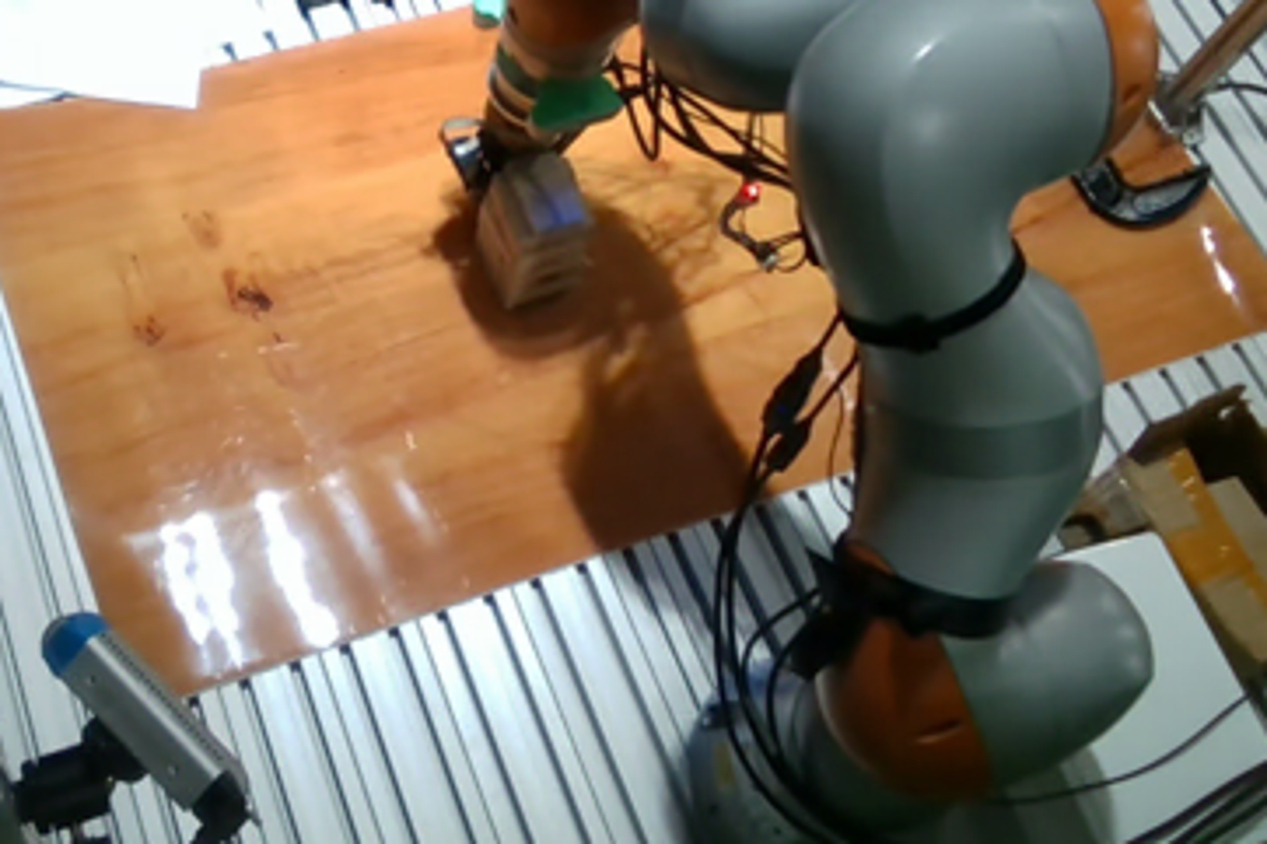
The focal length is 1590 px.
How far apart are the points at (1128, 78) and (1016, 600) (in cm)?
30.9
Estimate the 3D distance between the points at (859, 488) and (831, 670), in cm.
11.4
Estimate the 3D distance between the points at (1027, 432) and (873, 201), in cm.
17.4
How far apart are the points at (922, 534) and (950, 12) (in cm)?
30.5
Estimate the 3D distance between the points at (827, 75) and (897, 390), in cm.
19.8
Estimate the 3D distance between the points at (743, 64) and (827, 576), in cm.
32.5
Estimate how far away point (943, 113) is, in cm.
81.8
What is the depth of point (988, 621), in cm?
93.4
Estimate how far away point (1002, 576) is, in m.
0.927
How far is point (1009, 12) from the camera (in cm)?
83.4
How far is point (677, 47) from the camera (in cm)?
102.8
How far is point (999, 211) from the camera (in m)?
0.851
